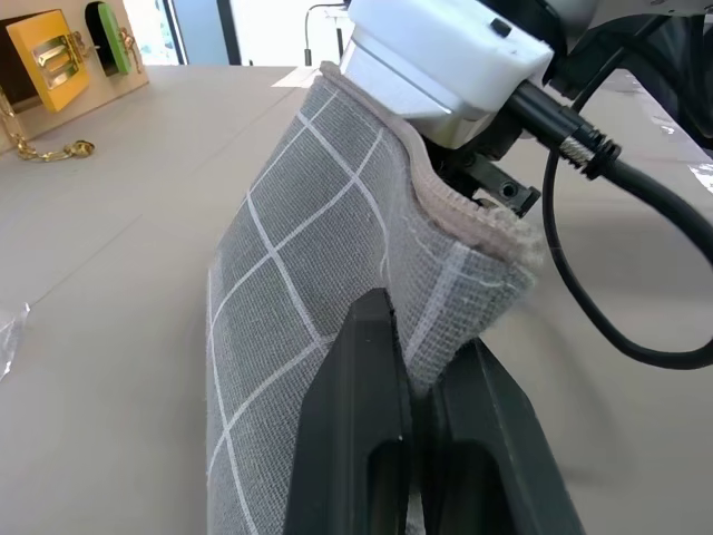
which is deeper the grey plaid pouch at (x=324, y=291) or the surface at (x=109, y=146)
the surface at (x=109, y=146)
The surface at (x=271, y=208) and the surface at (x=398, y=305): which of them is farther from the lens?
the surface at (x=271, y=208)
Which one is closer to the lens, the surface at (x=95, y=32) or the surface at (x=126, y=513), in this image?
the surface at (x=126, y=513)
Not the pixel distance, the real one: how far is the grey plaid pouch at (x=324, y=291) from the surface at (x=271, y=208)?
43 mm
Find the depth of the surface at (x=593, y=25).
143 mm
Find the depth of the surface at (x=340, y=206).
119 mm
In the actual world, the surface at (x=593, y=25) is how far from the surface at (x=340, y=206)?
107 mm
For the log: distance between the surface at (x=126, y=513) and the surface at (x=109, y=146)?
367 mm
